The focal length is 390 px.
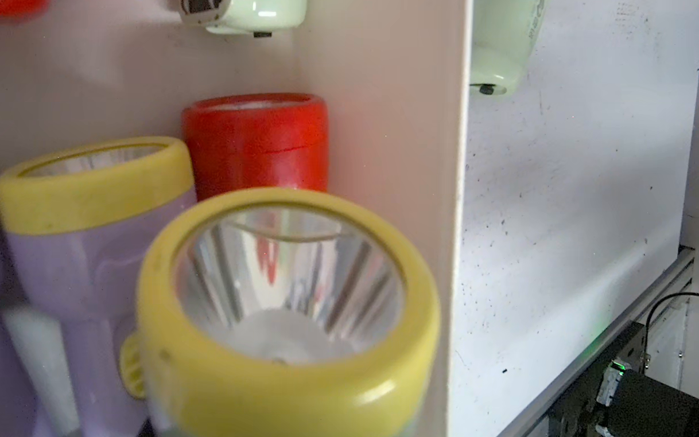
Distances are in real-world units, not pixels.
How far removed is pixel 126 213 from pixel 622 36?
1.421ft

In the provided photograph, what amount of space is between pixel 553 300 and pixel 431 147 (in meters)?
0.32

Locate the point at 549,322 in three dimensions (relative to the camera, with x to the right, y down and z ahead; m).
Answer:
(0.158, 0.077, 0.375)

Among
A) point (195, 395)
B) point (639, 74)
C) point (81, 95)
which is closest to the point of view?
point (195, 395)

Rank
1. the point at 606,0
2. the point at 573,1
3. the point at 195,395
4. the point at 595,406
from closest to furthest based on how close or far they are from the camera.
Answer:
the point at 195,395 < the point at 573,1 < the point at 606,0 < the point at 595,406

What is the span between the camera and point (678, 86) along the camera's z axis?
1.631 feet

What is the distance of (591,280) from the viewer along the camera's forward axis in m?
0.42

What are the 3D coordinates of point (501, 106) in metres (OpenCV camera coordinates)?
(0.093, -0.068, 0.264)

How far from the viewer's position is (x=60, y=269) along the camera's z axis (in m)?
0.07

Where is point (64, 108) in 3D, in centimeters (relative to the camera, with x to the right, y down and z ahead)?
(-8.2, -2.9, 9.5)

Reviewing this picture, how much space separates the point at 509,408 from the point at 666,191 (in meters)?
0.35

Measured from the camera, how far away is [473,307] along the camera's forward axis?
0.942 ft

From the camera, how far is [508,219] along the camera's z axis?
0.30 m

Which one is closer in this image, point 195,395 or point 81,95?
point 195,395

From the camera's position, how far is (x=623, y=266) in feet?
1.56

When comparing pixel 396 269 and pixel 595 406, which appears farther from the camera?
pixel 595 406

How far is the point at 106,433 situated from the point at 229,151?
2.85 inches

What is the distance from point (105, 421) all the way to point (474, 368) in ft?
0.85

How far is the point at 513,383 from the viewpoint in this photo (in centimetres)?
35.0

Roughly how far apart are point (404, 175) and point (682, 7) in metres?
0.52

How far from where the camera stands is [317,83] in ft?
0.40

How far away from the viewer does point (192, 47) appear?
0.12m
